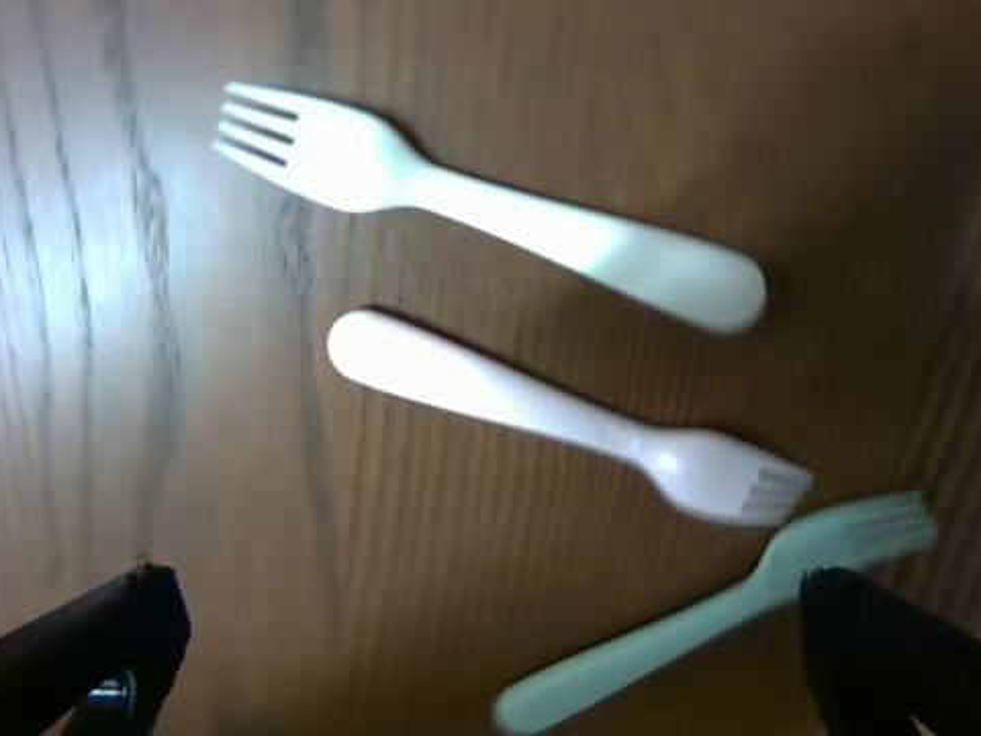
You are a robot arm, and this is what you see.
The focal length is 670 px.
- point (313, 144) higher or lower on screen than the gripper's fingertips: higher
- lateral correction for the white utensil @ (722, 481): right
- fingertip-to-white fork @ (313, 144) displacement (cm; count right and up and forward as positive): (-4.6, +4.8, +11.7)
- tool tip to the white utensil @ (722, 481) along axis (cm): 10.6
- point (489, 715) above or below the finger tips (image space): below
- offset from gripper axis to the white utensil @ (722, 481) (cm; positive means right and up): (+7.7, -5.5)
